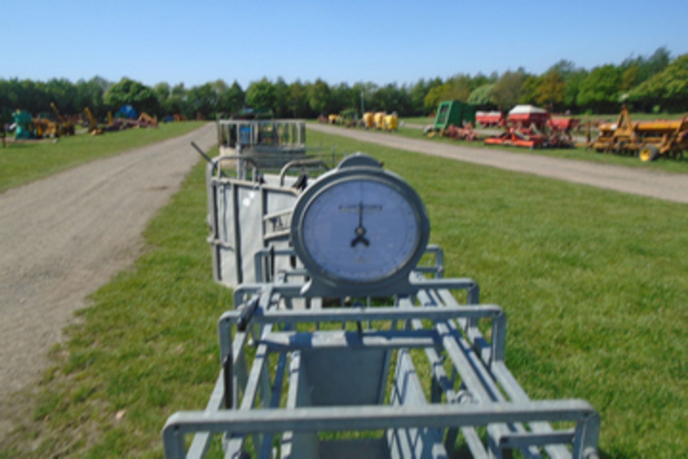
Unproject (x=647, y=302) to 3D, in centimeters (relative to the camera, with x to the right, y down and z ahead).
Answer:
(340, 81, 533)

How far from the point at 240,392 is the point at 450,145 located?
2805 centimetres

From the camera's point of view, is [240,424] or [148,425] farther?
[148,425]

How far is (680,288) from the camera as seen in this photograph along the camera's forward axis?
18.8 feet

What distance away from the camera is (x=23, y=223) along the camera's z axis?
31.4ft

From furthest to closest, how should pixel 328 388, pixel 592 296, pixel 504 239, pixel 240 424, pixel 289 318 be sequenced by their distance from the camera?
pixel 504 239 > pixel 592 296 > pixel 328 388 > pixel 289 318 > pixel 240 424

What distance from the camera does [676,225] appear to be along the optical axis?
8.98 meters

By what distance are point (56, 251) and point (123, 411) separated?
17.4ft

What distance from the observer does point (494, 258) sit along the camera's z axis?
6.82 metres

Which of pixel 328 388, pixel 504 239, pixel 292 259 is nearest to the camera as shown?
pixel 328 388

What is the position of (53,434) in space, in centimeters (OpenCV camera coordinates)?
(-197, 139, 323)

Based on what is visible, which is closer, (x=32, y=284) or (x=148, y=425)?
(x=148, y=425)

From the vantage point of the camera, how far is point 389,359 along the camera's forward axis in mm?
3285

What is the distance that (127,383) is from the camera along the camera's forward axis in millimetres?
3787

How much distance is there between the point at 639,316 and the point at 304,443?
13.3 feet

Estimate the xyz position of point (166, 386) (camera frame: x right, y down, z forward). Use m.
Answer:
(-1.39, 1.23, 3.73)

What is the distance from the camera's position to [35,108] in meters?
79.8

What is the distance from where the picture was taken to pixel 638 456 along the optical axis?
2928mm

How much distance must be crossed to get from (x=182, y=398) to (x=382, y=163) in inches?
95.6

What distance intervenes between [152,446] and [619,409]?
10.6 ft

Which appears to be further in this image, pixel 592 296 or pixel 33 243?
pixel 33 243

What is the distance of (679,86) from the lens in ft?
188

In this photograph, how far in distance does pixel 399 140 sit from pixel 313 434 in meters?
32.0
